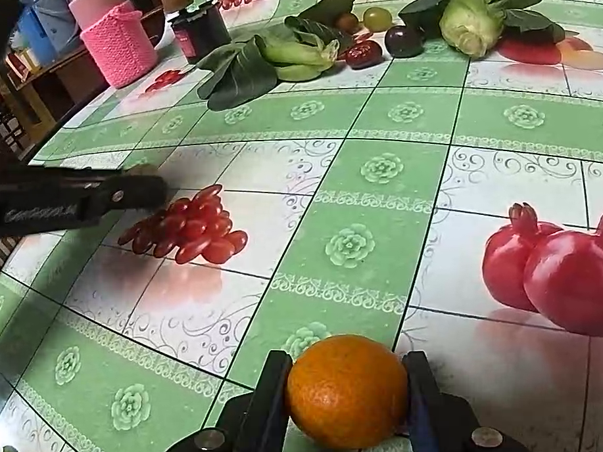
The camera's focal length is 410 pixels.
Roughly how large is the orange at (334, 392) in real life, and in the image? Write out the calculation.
Physical size: about 3.2 cm
Edges: (286, 392), (407, 392)
Size in pixels = 407 - 286 = 121 px
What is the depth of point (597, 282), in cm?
12.9
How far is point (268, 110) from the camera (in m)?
0.265
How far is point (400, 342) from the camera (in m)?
0.137
